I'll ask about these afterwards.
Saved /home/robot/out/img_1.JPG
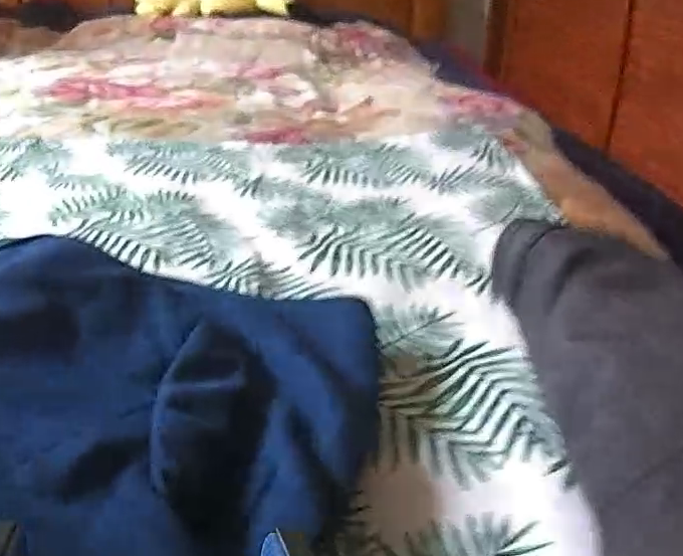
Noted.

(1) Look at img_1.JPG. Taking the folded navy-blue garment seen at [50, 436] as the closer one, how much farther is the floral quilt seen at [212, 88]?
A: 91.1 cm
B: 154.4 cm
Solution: A: 91.1 cm
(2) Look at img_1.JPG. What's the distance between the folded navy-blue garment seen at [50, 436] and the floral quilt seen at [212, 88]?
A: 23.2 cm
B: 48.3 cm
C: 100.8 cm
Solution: C: 100.8 cm
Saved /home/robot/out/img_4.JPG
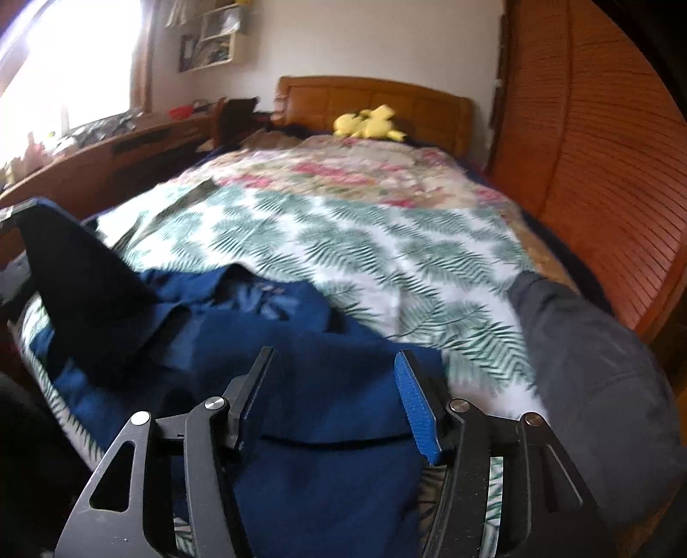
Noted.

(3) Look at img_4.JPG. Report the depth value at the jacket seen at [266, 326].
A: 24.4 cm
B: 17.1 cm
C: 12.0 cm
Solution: A: 24.4 cm
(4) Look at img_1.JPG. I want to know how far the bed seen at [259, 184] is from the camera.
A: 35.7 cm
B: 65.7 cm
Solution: B: 65.7 cm
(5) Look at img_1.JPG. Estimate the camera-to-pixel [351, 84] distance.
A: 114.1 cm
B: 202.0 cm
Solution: A: 114.1 cm
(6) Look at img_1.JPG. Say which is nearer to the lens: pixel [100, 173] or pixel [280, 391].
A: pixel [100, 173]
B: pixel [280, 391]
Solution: B: pixel [280, 391]
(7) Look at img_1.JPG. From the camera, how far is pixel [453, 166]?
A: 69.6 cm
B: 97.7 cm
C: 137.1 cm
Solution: A: 69.6 cm
